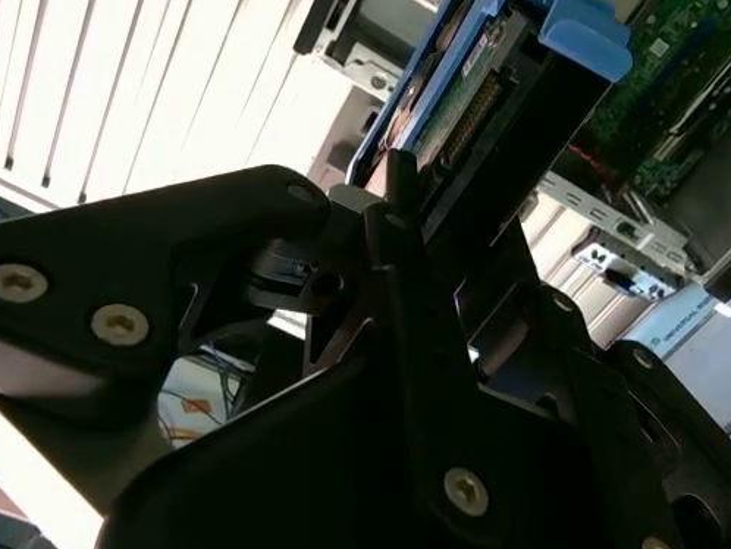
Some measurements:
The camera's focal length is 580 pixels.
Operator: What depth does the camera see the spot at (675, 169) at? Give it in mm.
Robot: 520 mm
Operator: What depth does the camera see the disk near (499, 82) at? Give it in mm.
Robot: 128 mm
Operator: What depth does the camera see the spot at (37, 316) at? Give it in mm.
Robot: 69 mm
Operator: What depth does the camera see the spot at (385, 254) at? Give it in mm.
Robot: 107 mm
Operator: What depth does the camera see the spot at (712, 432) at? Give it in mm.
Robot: 104 mm
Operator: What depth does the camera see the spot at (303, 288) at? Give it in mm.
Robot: 115 mm
